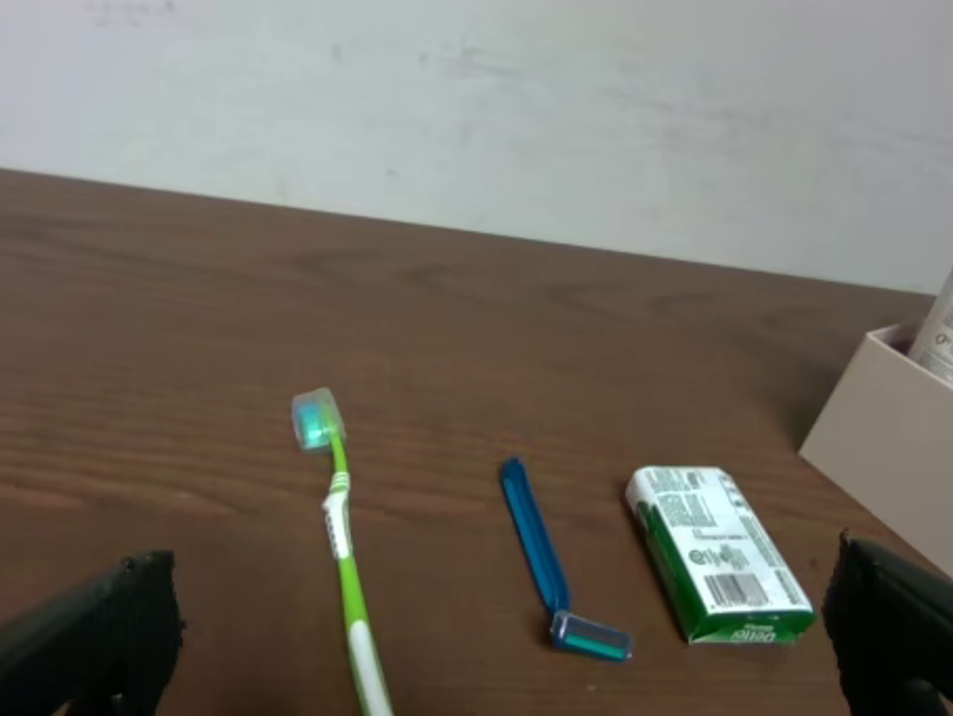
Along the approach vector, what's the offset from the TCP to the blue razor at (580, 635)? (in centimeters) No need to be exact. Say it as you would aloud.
twelve centimetres
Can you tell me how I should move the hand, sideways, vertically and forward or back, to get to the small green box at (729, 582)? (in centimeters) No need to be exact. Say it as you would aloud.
right ten centimetres; down fifteen centimetres; forward fifteen centimetres
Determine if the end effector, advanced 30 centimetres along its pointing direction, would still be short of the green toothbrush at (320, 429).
no
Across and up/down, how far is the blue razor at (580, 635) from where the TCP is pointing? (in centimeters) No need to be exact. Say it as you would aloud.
right four centimetres; down fifteen centimetres
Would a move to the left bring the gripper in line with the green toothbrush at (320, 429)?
yes
